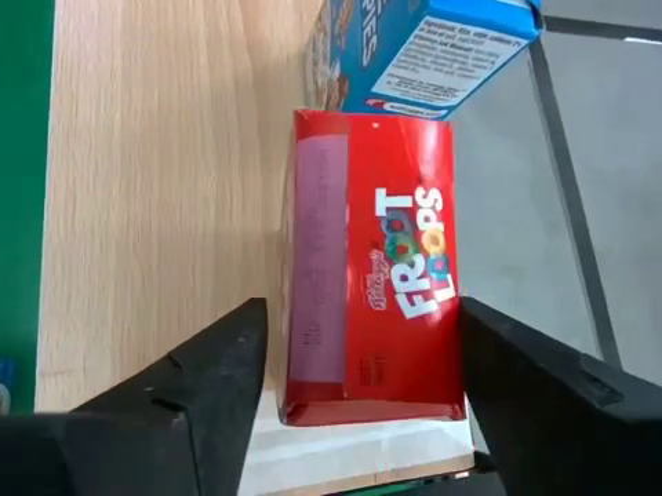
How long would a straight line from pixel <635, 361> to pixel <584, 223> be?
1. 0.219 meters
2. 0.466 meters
2

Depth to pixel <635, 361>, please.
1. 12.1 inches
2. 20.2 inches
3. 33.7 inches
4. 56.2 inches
4

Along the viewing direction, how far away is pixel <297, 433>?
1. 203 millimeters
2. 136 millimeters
1

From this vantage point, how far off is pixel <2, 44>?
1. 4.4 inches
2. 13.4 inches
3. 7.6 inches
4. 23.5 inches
2

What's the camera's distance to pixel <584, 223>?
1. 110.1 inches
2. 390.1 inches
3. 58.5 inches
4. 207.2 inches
3

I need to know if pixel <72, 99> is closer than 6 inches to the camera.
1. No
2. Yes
1

